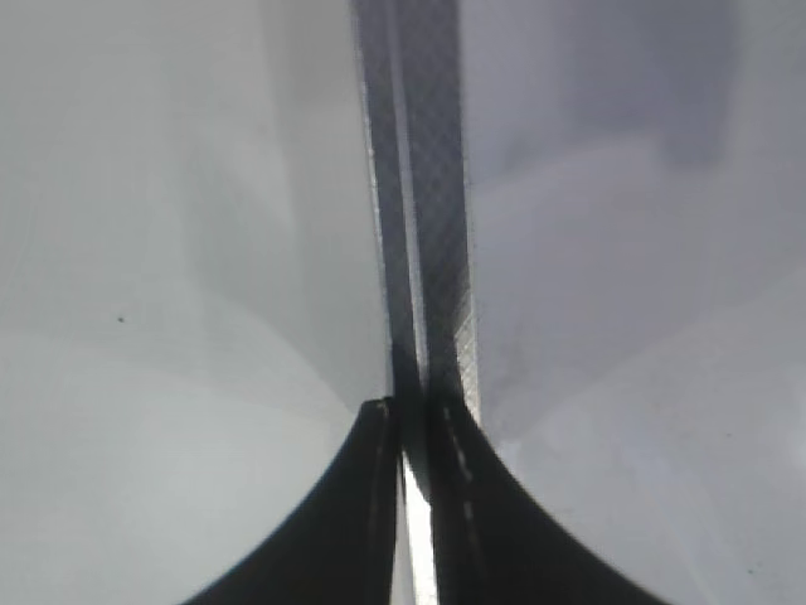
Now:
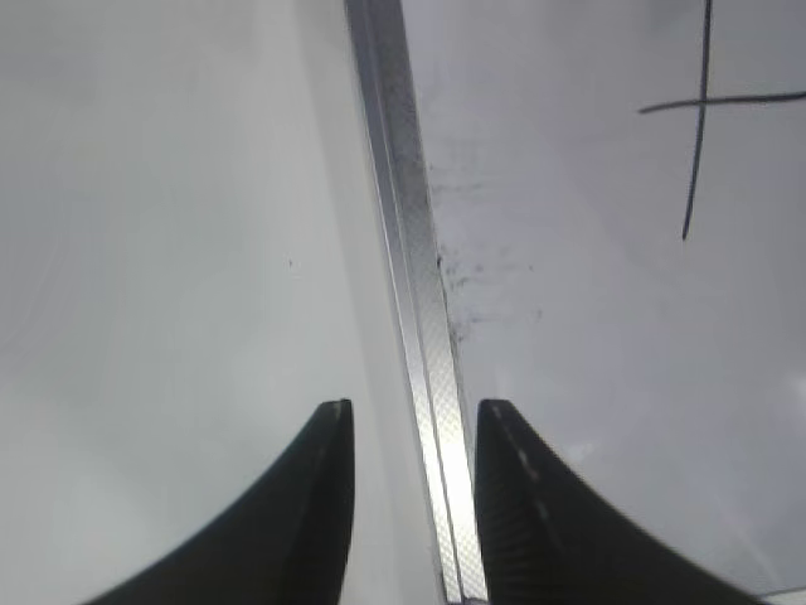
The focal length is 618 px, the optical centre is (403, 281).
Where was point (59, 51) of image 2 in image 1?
out of view
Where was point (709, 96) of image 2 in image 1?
out of view
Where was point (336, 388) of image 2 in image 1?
out of view
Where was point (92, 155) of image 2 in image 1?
out of view
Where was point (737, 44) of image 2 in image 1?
out of view
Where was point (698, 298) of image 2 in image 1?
out of view
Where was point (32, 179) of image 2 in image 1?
out of view
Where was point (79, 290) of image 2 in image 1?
out of view
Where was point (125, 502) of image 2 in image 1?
out of view
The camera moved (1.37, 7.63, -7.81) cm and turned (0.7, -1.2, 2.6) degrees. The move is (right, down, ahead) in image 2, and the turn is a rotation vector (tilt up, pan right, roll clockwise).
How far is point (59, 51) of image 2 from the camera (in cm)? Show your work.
Same point in image 1: out of view, so can't triangulate
Depth ≈ 19.5 cm
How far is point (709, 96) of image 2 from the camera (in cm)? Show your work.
Same point in image 1: out of view, so can't triangulate
Depth ≈ 20.2 cm
